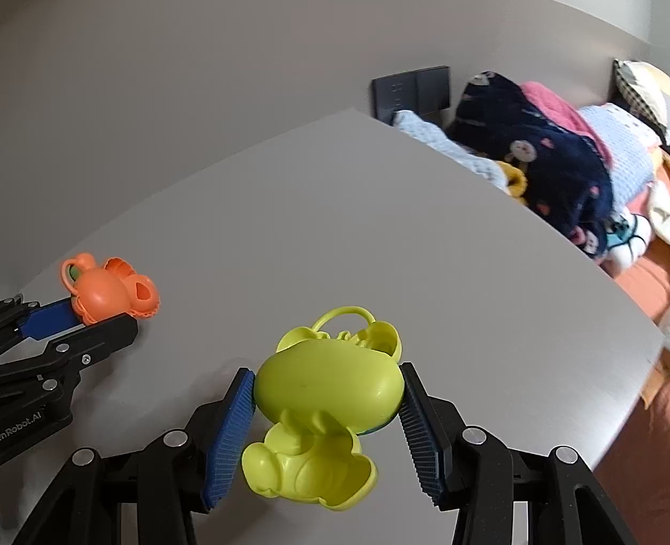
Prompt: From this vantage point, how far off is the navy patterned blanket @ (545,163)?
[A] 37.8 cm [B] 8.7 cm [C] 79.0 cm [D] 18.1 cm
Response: A

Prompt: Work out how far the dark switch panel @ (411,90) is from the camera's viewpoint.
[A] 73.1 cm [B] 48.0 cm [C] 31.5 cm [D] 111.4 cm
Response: B

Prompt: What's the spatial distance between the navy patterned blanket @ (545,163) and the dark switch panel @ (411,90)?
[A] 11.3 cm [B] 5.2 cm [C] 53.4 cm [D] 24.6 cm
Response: D

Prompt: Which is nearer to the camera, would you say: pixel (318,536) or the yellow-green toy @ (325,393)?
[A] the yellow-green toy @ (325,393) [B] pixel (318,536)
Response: A

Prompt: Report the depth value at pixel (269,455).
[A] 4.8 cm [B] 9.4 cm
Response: B

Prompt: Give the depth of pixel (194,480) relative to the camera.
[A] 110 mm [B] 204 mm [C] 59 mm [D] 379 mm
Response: C

